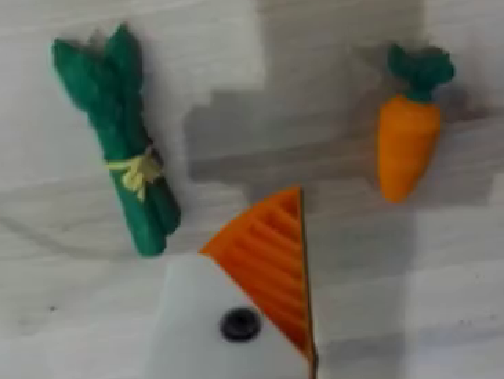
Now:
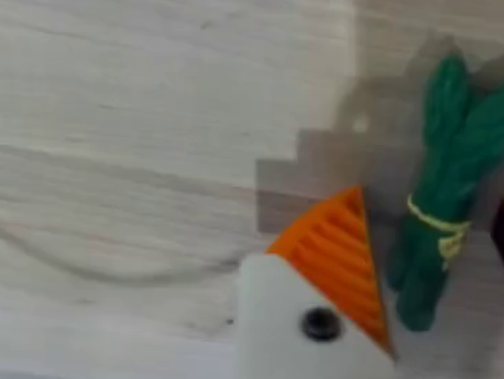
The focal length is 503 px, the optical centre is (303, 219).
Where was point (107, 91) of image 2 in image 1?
out of view
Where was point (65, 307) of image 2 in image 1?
out of view
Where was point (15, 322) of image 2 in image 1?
out of view
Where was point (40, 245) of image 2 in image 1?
out of view
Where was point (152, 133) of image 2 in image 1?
out of view
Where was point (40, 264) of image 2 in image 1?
out of view
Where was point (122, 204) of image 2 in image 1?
out of view
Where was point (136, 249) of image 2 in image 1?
out of view
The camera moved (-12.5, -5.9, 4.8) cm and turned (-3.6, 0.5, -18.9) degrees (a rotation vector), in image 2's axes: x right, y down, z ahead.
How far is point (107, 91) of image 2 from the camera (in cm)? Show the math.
In image 1: out of view, so can't triangulate
Depth ~ 17.7 cm
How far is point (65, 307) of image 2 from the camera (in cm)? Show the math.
In image 1: out of view, so can't triangulate
Depth ~ 22.5 cm
